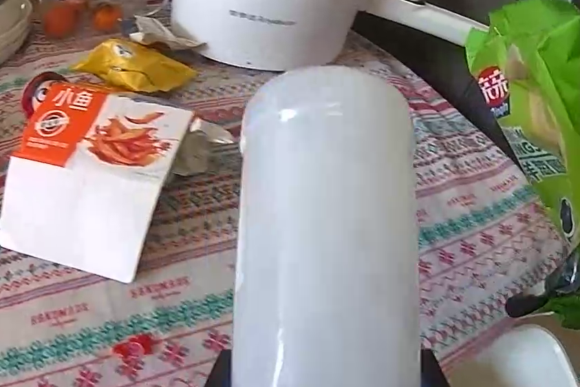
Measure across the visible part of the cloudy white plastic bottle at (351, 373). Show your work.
Actual span ≈ 4.7 cm
Edges: (232, 373), (420, 374)
Span in pixels = √((420 - 232)² + (374 - 373)²) = 188 px
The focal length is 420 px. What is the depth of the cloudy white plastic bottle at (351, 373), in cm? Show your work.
Depth = focal length × actual span / span in pixels = 420 × 4.7 / 188 = 10.5 cm
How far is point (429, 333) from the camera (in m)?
0.292
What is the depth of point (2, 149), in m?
0.279
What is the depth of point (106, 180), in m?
0.247
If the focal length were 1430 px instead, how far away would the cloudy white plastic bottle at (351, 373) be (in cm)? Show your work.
Depth = focal length × actual span / span in pixels = 1430 × 4.7 / 188 = 35.8 cm
